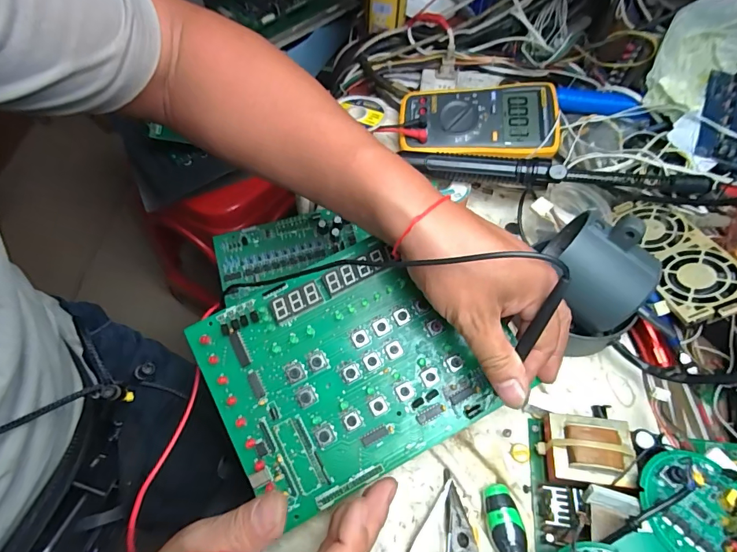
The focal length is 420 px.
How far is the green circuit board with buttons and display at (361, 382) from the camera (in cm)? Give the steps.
Edge pixels: (233, 448), (452, 325)
Real size ≈ 18.8 cm
Apparent size = √((452 - 233)² + (448 - 325)²) = 251 px
Distance = focal length × real size / apparent size = 420 × 18.8 / 251 = 31.5 cm
